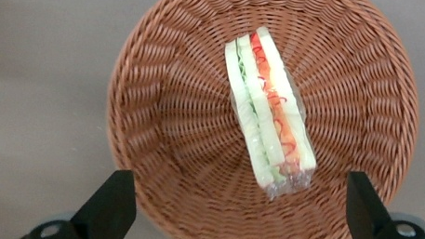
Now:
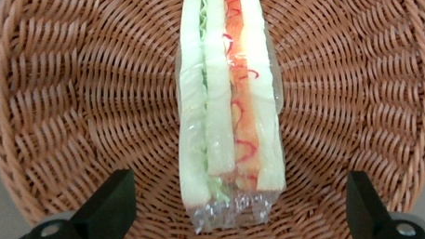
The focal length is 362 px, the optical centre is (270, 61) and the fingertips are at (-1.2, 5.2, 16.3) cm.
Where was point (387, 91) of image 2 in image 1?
[377, 89]
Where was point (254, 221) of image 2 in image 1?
[302, 188]
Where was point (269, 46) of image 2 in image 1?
[289, 79]
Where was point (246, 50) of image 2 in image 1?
[275, 85]
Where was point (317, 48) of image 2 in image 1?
[322, 68]
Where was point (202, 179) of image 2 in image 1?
[267, 169]
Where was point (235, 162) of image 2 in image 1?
[284, 156]
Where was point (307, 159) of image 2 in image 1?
[331, 147]
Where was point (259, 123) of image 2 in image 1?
[293, 130]
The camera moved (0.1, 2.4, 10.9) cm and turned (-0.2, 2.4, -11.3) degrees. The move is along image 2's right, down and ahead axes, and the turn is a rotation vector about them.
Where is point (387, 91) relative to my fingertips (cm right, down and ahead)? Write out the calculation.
Same point in image 1: (377, 89)
Lens distortion: small
Corrected for the turn = (377, 89) rotated by (0.2, -2.4, 11.3) degrees = (353, 106)
Shift in x = 353 - 387 = -34 px
Pixels from centre = 353 - 270 = 83 px
Depth = (focal length * move right - pixels from centre * move ahead) / shift = (362 * 0.1 - 83 * 10.9) / (-34) = (36.2 - 904.7) / (-34) = -868.5 / (-34) = 25.5 cm
Right of the camera = (x - centre x) * depth / focal length = (387 - 270) * 25.5 / 362 = 8.2 cm
Down from the camera = (y - centre y) * depth / focal length = (91 - 61) * 25.5 / 362 = 2.1 cm
From the fingertips = (right, down, depth) - fingertips = (8.2, 2.1, 25.5) - (-1.2, 5.2, 16.3) = (9.4, -3.1, 9.2) cm
Between the fingers? no
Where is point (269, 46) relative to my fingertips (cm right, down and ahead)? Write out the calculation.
Same point in image 1: (289, 79)
Lens distortion: small
Corrected for the turn = (289, 79) rotated by (0.2, -2.4, 11.3) degrees = (270, 80)
Shift in y = 80 - 46 = 34 px
Pixels from centre = 80 - 61 = 19 px
Depth = (focal length * move down - pixels from centre * move ahead) / shift = (362 * 2.4 - 19 * 10.9) / 34 = (868.8 - 207.1) / 34 = 661.7 / 34 = 19.5 cm
Right of the camera = (x - centre x) * depth / focal length = (269 - 270) * 19.5 / 362 = -0.1 cm
Down from the camera = (y - centre y) * depth / focal length = (46 - 61) * 19.5 / 362 = -0.8 cm
From the fingertips = (right, down, depth) - fingertips = (-0.1, -0.8, 19.5) - (-1.2, 5.2, 16.3) = (1.1, -6.0, 3.2) cm
Between the fingers? no
